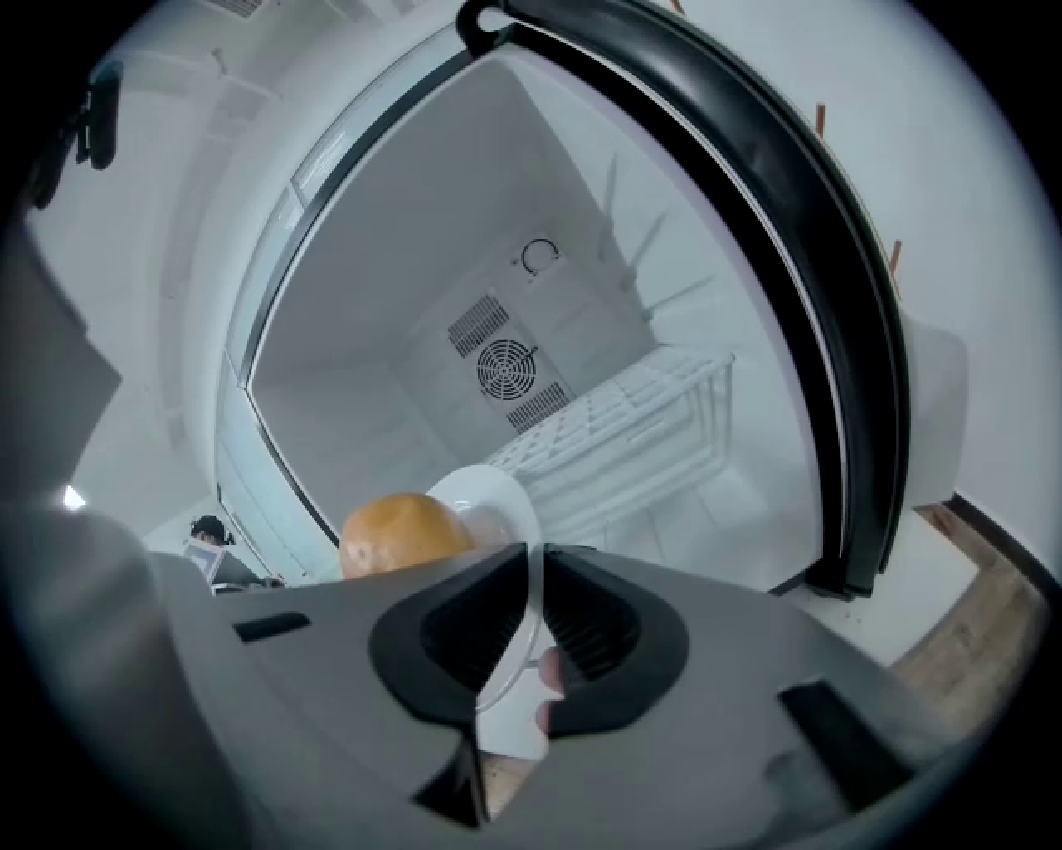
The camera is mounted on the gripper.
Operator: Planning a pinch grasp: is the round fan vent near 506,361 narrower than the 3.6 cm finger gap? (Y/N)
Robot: N
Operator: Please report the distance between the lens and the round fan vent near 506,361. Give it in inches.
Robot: It's about 12.5 in away.
